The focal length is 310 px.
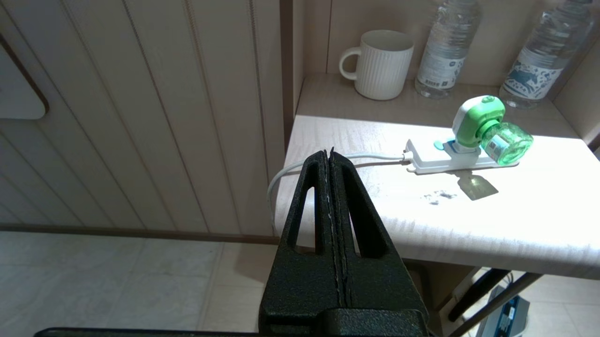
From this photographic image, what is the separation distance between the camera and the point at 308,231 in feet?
1.214
